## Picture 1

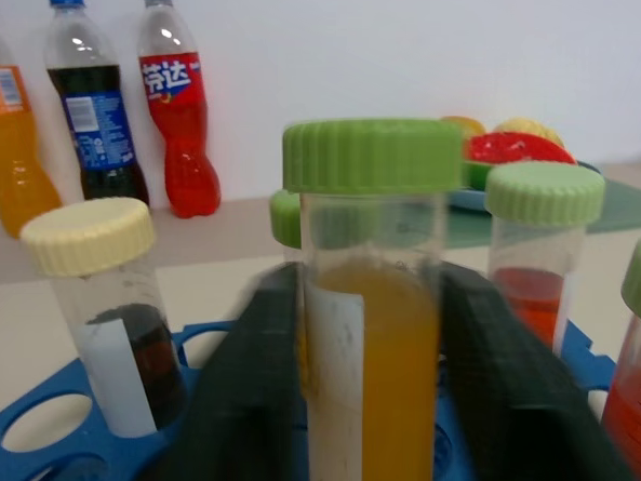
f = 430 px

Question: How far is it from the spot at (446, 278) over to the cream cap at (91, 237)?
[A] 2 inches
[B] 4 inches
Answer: [B] 4 inches

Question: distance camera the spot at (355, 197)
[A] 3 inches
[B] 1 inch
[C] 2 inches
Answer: [A] 3 inches

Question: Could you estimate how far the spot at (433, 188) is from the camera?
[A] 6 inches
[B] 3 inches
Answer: [B] 3 inches

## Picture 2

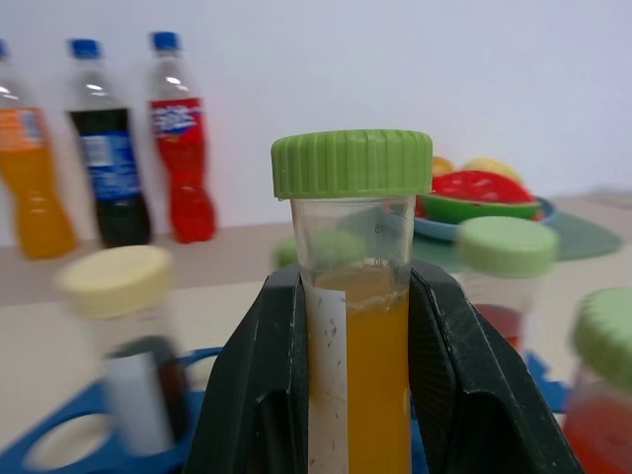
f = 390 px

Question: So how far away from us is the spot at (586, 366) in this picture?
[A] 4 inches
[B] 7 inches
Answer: [A] 4 inches

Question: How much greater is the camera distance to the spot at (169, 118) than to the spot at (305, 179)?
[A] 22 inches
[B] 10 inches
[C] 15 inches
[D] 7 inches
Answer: [C] 15 inches

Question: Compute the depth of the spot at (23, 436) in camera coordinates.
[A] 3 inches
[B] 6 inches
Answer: [B] 6 inches

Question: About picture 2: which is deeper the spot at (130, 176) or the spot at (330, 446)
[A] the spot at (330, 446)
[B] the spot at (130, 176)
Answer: [B] the spot at (130, 176)

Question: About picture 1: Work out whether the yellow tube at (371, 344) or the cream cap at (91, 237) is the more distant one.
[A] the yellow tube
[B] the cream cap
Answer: [B] the cream cap

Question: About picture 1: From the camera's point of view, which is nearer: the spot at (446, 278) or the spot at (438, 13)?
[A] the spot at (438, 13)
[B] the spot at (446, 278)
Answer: [B] the spot at (446, 278)

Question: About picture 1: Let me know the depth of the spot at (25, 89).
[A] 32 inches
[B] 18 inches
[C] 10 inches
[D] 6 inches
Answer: [B] 18 inches

